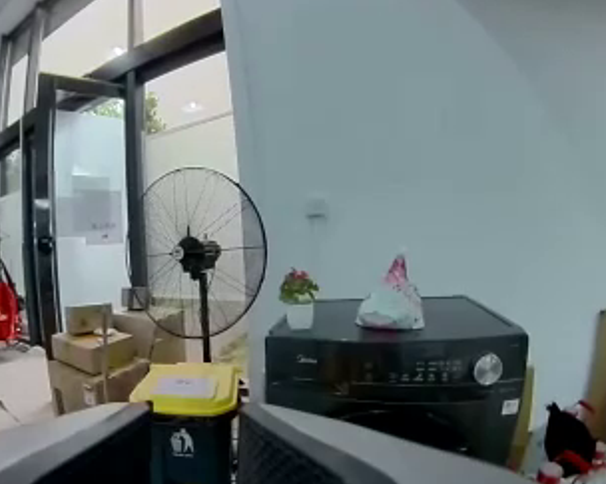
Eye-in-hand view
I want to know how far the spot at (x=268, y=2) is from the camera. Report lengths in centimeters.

143.6 cm

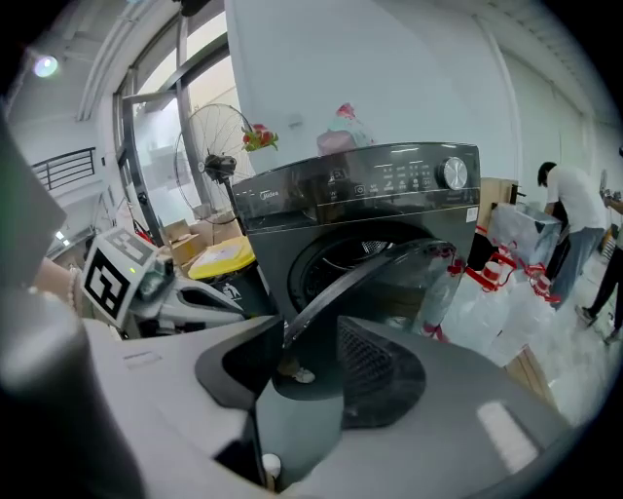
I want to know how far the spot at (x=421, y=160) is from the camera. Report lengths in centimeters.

21.5 cm

